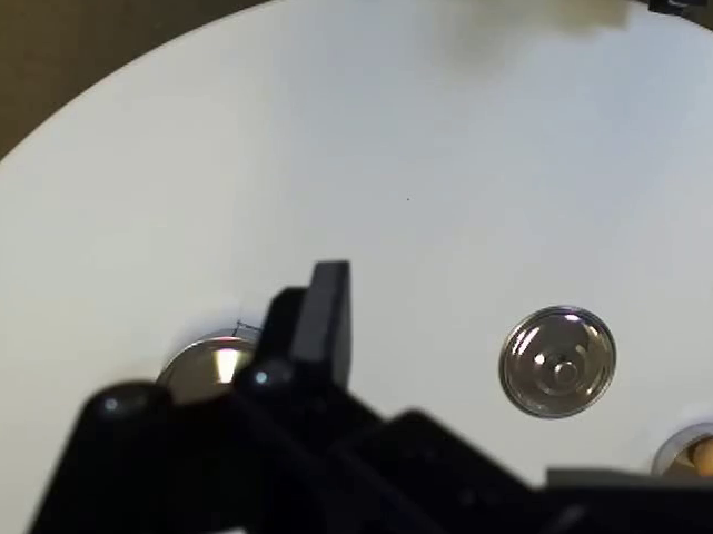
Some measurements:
How far is the lid seen at [556, 354] from where the picture was taken, in mm?
Answer: 636
Any idea how wide the lid seen at [556, 354] is, in mm?
Answer: 92
